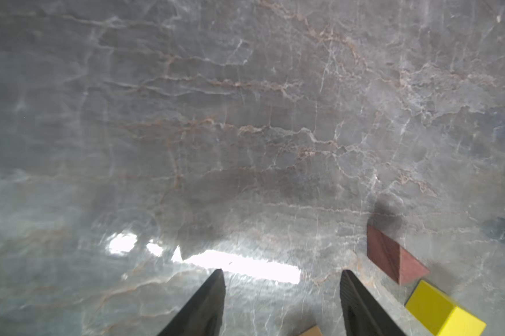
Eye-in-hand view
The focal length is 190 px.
- end effector lateral offset to the maroon wedge (cm): 7.5 to the right
